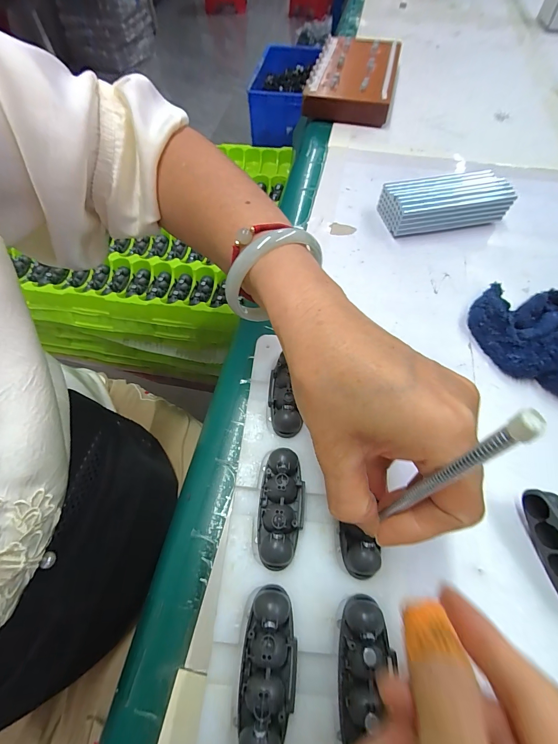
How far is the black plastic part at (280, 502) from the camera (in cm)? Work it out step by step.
Edges: (286, 448), (276, 571)
Actual size ~ 6.9 cm
Size in pixels = sqrt((286 - 276)**2 + (571 - 448)**2) = 123 px
Focal length ~ 340 px
Depth = focal length * actual size / size in pixels = 340 * 6.9 / 123 = 19.1 cm
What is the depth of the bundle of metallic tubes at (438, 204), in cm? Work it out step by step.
Edges: (377, 211), (515, 192)
Actual size ~ 14.4 cm
Size in pixels = sqrt((515 - 377)**2 + (211 - 192)**2) = 139 px
Depth = focal length * actual size / size in pixels = 340 * 14.4 / 139 = 35.2 cm
